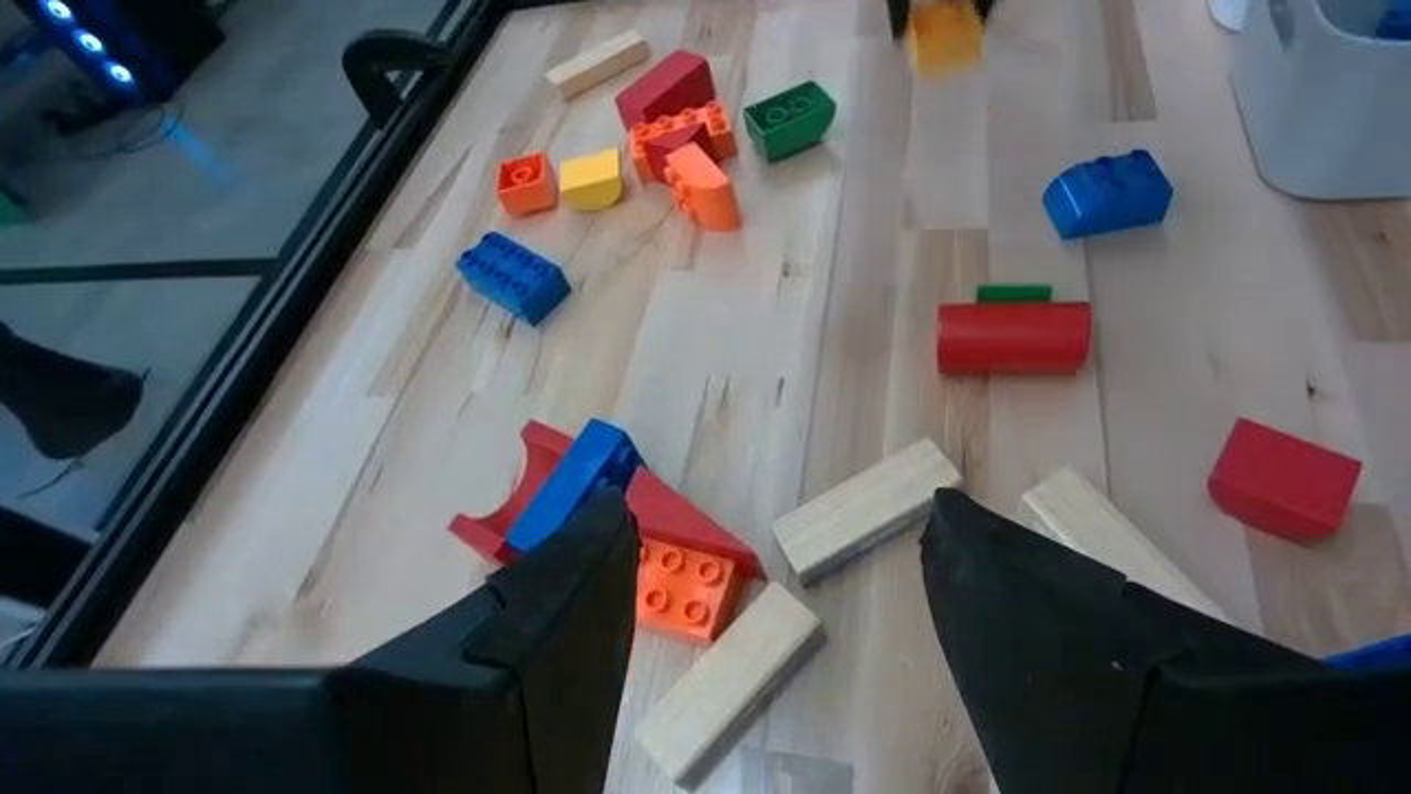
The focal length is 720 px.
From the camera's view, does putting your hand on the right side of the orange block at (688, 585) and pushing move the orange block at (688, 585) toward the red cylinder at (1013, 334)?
no
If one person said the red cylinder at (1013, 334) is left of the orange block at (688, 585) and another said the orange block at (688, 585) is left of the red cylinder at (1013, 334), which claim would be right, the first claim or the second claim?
the second claim
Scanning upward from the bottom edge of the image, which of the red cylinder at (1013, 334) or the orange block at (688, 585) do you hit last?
the red cylinder
